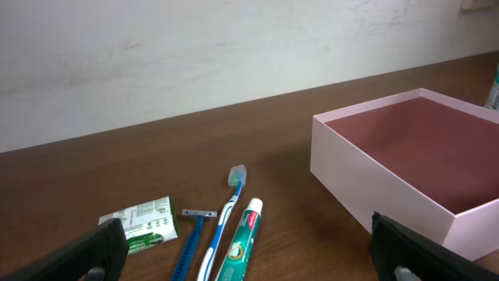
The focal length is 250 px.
[request] Out of the green toothpaste tube at (232, 269) and the container at (404, 162), which is farther from where the gripper's fingertips are?
[reply] The container
[request] In the image, is the blue toothbrush at (238, 171) down or up with respect to the green toothpaste tube at (232, 269)?
[reply] Up
[request] which direction does the blue toothbrush at (238, 171) need to be dragged to reach the container at (404, 162), right or left?
[reply] Right
[request] Is 5 inches forward too far, in the sense that the gripper's fingertips would go past the blue toothbrush at (238, 171)? True or false?
[reply] False
